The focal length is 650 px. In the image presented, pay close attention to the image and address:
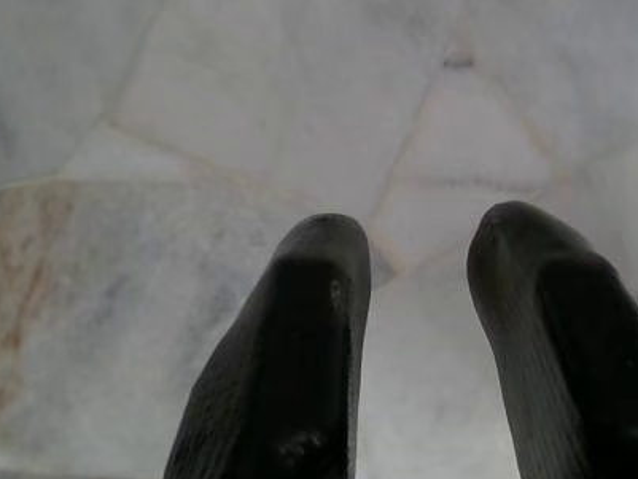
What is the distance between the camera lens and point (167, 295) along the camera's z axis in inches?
28.92

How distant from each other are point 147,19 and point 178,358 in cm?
40.1

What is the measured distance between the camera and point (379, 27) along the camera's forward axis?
677 mm

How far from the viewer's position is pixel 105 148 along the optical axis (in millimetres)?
768

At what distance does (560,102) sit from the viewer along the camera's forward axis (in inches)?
25.17

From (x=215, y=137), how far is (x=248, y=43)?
4.41 inches

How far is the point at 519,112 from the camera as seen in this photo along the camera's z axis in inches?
25.48

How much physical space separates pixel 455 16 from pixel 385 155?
166 mm

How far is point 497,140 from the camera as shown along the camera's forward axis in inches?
25.65

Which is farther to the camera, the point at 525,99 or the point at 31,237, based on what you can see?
the point at 31,237

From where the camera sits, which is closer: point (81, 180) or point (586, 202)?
point (586, 202)

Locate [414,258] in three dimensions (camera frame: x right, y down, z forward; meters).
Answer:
(0.099, 0.019, 0.670)

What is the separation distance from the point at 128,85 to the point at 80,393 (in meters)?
0.36

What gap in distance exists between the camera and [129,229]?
748 mm

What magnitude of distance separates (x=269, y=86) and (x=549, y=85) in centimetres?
30.0

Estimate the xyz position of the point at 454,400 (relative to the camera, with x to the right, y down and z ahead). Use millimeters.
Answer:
(139, 164, 667)

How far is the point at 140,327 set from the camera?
0.74 metres

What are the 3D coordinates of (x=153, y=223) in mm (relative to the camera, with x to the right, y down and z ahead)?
(-185, -19, 740)

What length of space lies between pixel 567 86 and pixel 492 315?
2.032 feet

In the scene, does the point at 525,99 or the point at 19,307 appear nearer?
the point at 525,99

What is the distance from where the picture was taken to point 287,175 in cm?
69.9
